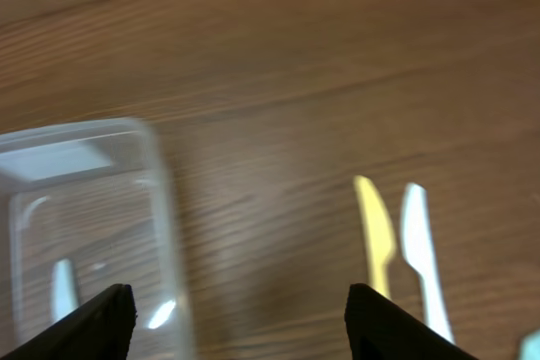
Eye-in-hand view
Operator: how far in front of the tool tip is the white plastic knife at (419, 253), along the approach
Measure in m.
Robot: 0.166 meters
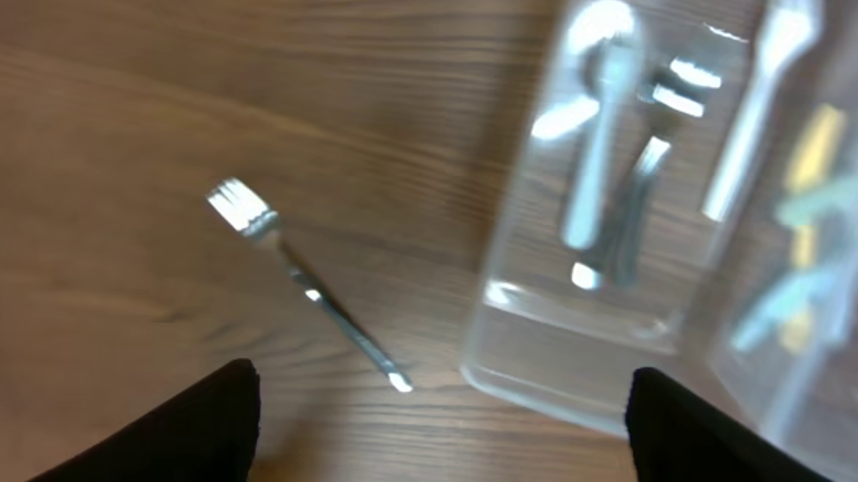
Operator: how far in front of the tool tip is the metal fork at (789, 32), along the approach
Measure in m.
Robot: 0.278 meters
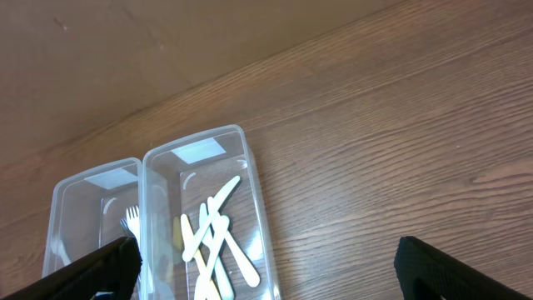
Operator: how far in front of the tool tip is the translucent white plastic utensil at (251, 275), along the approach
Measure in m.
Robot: 0.239 meters
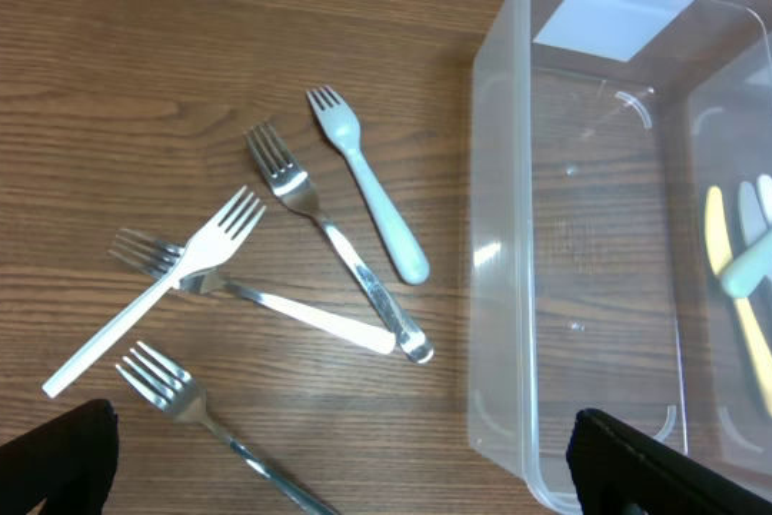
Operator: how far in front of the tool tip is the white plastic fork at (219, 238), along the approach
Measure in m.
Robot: 0.208 meters
